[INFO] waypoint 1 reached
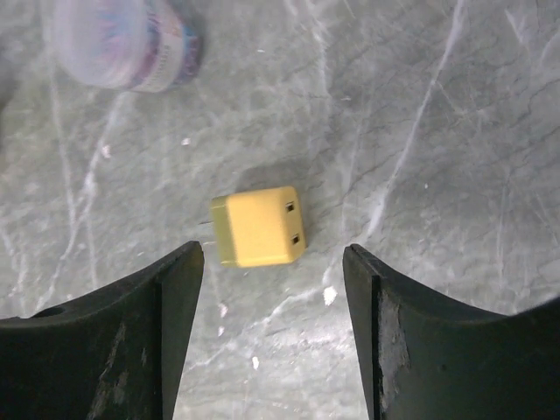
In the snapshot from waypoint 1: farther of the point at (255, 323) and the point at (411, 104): point at (255, 323)
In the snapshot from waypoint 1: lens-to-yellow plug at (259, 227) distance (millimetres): 181
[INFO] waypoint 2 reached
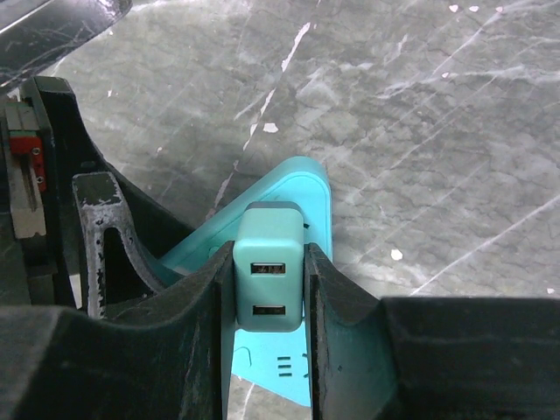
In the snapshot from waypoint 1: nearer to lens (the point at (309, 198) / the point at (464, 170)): point at (464, 170)
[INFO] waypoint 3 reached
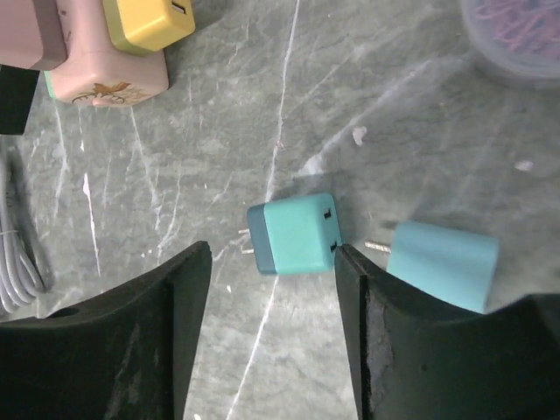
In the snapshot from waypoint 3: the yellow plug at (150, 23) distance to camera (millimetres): 185
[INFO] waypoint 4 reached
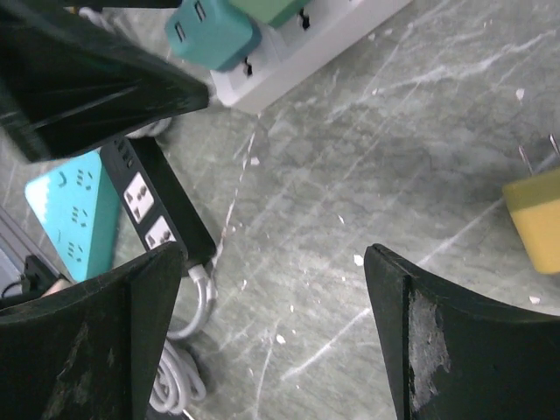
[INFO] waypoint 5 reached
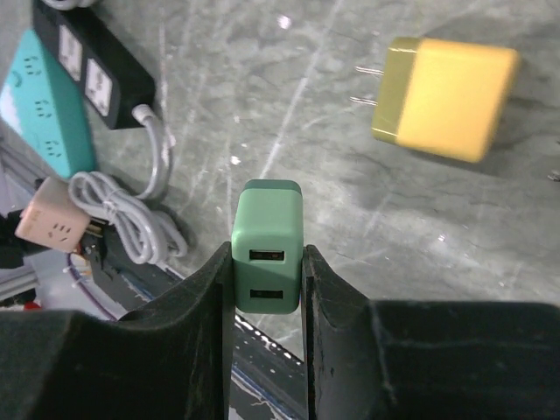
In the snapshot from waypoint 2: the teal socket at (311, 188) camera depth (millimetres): 160
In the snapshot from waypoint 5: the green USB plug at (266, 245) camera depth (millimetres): 123
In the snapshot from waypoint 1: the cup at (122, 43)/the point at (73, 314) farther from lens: cup at (122, 43)
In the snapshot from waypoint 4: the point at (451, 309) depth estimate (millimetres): 74
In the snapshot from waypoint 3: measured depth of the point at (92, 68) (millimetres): 199
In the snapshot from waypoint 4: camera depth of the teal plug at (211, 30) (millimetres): 195
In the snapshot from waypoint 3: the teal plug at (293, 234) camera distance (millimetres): 182
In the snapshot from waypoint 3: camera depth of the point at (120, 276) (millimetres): 311
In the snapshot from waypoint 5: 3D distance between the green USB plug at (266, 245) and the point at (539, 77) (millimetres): 119
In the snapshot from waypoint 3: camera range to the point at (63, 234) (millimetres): 350
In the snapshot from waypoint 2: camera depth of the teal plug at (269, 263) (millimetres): 124
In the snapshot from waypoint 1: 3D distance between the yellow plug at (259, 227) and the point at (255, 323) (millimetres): 79
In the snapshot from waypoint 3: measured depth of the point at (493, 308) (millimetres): 164
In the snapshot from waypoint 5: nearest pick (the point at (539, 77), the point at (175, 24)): point at (539, 77)
